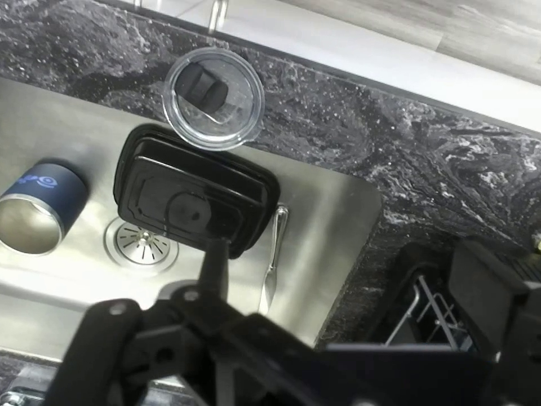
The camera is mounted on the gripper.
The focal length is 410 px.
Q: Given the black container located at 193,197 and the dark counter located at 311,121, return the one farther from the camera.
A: The black container.
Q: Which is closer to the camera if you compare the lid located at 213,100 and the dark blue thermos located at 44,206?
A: The lid.
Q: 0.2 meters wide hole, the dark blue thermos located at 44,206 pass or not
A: Yes.
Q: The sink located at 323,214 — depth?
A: 61.2 centimeters.
